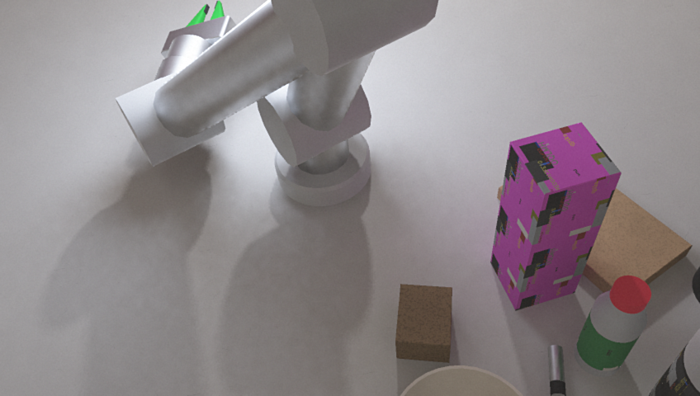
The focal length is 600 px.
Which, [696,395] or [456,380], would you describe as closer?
[696,395]

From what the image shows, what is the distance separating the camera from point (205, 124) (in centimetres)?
68.6

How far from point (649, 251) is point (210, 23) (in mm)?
620

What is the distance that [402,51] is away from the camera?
0.939 meters

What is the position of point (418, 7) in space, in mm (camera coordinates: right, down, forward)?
(53, -148, 461)

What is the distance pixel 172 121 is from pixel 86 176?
0.216 meters

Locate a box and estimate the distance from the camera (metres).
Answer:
[424, 323], 0.597 metres

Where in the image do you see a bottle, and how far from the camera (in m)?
(612, 327), 0.519 m

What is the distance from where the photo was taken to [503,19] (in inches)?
38.09

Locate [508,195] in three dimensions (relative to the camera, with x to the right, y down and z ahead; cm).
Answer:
(15.1, -0.2, 56.7)

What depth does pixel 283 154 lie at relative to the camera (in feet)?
2.374

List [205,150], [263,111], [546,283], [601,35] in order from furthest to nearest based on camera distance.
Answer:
[601,35] > [205,150] > [263,111] > [546,283]

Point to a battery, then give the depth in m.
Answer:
(556, 370), 0.581 m

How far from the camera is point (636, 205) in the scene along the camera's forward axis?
0.687m

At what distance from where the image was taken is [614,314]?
0.514 m

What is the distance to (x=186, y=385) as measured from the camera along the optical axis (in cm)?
62.2

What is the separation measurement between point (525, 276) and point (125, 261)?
47.1 centimetres

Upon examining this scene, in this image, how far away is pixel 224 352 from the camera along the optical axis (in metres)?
0.641

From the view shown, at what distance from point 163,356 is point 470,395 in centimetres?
32.7

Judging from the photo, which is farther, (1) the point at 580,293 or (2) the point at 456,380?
(1) the point at 580,293
